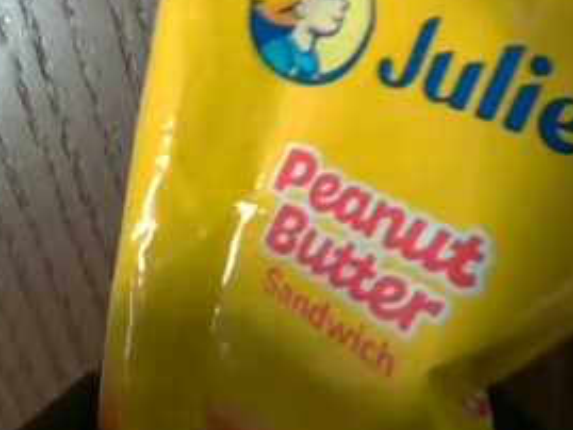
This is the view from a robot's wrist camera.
Pixel (82, 288) or the packet at pixel (422, 186), which one's closer?
=> the packet at pixel (422, 186)
Tell me the distance between the camera and pixel (331, 9).
=> roughly 6.8 centimeters
i need the depth for pixel (518, 305)
=> roughly 7.0 centimeters
distance from camera to pixel (280, 356)?
=> roughly 7.3 centimeters
Kindly provide the distance between the packet at pixel (422, 186) and pixel (9, 394).
=> roughly 6.6 centimeters
Can you measure pixel (518, 305) to pixel (331, 9)?
=> roughly 3.5 centimeters
which is nearer, pixel (9, 394) or pixel (465, 333)
=> pixel (465, 333)
